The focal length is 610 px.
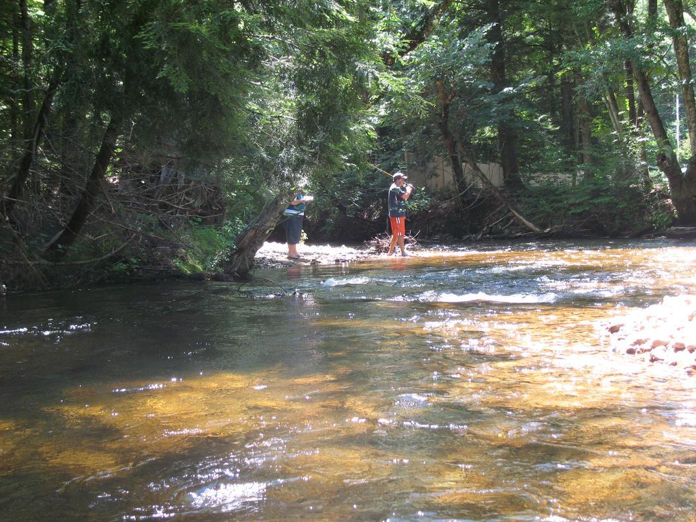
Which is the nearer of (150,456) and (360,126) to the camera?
(150,456)

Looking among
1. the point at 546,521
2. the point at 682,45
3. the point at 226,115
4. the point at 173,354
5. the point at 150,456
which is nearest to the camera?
the point at 546,521

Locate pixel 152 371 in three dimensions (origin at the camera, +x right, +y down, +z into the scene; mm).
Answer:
(-1467, 832, 4612)

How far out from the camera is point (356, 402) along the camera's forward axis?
12.1 ft

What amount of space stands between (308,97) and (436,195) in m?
15.2

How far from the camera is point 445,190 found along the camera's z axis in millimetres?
22478

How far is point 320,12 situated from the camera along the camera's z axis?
23.9 ft

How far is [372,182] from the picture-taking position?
22552mm

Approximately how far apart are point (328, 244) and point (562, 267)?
1223 cm

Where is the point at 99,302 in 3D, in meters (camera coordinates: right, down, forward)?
(-3.23, 0.54, 7.98)

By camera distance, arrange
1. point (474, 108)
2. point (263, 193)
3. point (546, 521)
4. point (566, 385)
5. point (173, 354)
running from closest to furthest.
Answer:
point (546, 521)
point (566, 385)
point (173, 354)
point (263, 193)
point (474, 108)

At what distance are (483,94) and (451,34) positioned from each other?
8.83ft

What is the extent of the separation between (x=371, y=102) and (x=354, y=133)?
3.75 meters

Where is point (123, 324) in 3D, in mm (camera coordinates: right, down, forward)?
(-2401, 677, 6561)

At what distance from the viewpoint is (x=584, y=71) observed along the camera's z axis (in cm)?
1859

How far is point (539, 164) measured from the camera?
2259cm

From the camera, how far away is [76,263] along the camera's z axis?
9.40m

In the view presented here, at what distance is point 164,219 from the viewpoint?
9.67m

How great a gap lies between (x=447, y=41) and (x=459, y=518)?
58.4 feet

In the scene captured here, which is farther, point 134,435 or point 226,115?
point 226,115

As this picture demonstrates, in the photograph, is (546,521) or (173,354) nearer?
(546,521)

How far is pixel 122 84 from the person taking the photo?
6987 mm

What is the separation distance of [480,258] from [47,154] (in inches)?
346
